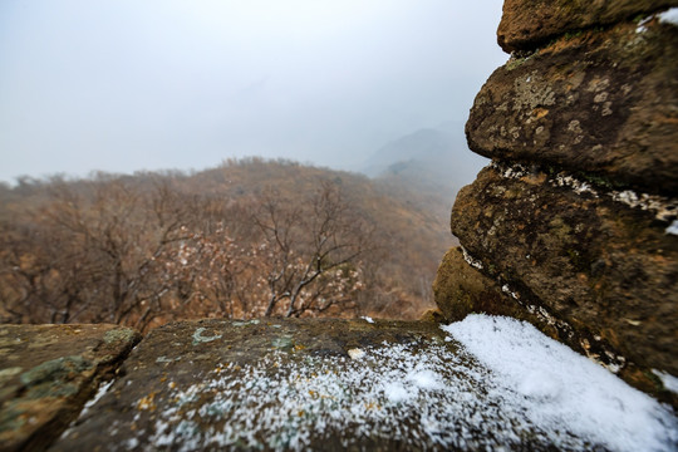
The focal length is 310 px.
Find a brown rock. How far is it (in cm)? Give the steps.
Location: (481, 295)
Opposite edges: (437, 274), (568, 335)
Size in pixels = sqrt((568 - 437)^2 + (335 - 274)^2) = 145 px
Real size: about 29.7 cm
Depth = focal length * real size / size in pixels = 310 * 29.7 / 145 = 63.5 cm
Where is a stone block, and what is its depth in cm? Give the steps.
Location: (589, 108)
Opposite edges: (468, 118), (677, 101)
Size in pixels = sqrt((677 - 468)^2 + (118 - 101)^2) = 210 px
Real size: about 30.3 cm
Depth = focal length * real size / size in pixels = 310 * 30.3 / 210 = 44.7 cm
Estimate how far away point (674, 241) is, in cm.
39.0
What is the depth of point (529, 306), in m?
0.541
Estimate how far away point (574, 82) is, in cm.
46.8
